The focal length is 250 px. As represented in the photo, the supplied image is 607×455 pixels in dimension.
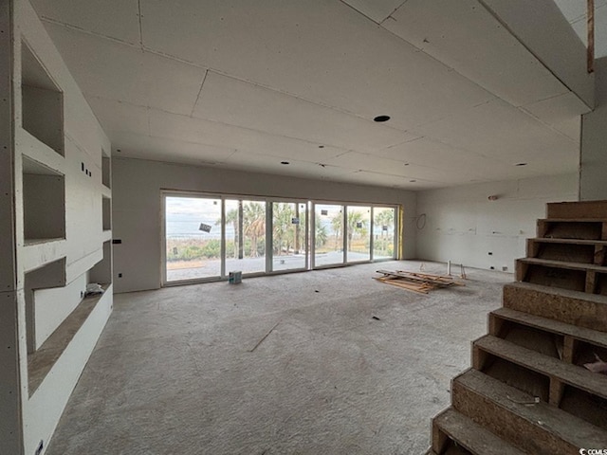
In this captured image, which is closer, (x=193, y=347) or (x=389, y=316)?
(x=193, y=347)

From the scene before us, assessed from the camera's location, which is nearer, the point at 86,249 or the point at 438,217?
the point at 86,249

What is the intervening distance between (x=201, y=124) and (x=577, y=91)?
3846 millimetres

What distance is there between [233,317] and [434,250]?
25.7 ft

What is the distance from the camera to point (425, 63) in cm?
188

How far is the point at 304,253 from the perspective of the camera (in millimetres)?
7211

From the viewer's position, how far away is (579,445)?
44.3 inches

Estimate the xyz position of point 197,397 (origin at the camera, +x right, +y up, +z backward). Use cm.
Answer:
(-83, -133, -198)

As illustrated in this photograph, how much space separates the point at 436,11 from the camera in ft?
4.61

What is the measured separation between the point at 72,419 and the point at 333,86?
3205 millimetres

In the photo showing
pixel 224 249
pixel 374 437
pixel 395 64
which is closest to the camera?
pixel 374 437

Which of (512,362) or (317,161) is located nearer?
(512,362)

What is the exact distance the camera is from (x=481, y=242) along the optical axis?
767cm

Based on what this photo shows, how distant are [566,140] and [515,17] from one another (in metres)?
3.20

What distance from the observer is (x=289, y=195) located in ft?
22.2

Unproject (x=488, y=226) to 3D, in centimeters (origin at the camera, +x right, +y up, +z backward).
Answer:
(549, 4, -748)

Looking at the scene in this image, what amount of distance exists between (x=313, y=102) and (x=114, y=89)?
1.83m

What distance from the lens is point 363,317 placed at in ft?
12.1

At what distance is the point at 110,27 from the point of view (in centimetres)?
156

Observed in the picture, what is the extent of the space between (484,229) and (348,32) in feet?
26.2

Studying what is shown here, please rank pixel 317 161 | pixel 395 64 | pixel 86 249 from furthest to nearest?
1. pixel 317 161
2. pixel 86 249
3. pixel 395 64

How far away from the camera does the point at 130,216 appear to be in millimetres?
4883

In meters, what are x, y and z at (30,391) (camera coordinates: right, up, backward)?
(-1.52, -0.91, -1.41)
